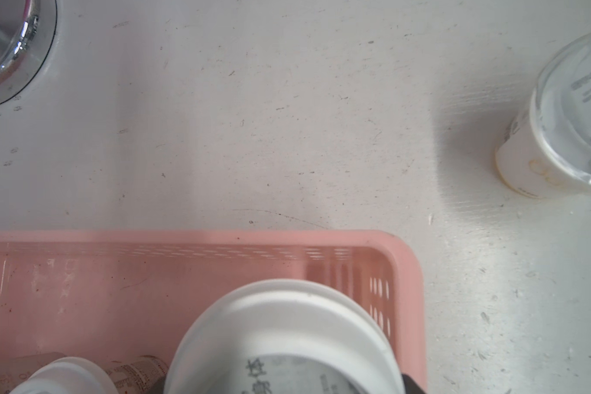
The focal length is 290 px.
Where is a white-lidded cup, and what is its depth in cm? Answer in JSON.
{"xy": [284, 384], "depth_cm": 7.4}
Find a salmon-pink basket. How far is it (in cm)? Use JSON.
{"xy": [104, 297], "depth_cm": 23.6}
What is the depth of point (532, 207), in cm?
18.1
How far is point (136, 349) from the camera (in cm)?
22.4
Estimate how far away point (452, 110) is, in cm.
19.8
